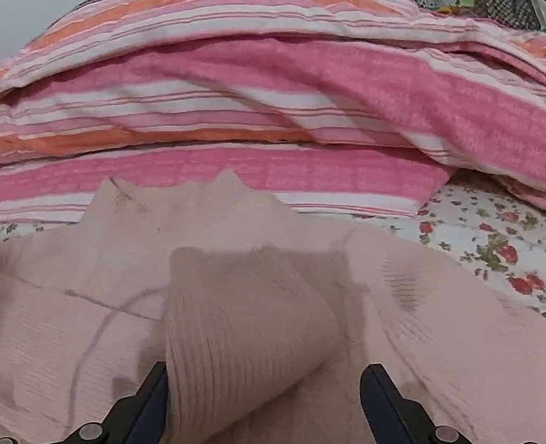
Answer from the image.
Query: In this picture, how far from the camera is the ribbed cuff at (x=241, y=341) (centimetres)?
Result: approximately 11.4 centimetres
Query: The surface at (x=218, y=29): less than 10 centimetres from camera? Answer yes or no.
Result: no
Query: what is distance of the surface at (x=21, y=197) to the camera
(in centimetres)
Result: approximately 32.6 centimetres
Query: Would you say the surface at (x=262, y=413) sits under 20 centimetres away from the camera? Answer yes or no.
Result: yes
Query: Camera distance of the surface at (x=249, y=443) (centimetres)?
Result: approximately 11.8 centimetres
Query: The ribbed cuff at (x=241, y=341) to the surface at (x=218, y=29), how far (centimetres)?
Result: approximately 26.3 centimetres
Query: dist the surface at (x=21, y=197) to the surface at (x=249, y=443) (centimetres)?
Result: approximately 39.8 centimetres
